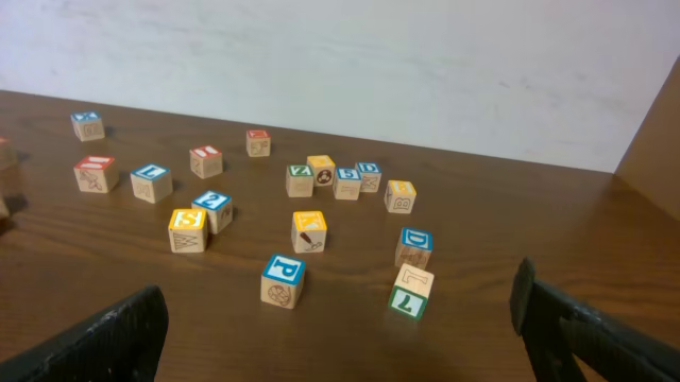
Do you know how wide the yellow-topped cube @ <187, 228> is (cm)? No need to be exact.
3

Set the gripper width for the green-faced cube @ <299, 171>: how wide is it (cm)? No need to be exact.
3

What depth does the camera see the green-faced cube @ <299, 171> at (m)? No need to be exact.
0.43

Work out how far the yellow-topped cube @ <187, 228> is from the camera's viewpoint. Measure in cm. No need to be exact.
31

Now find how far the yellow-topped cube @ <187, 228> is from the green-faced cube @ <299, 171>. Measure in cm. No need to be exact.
16

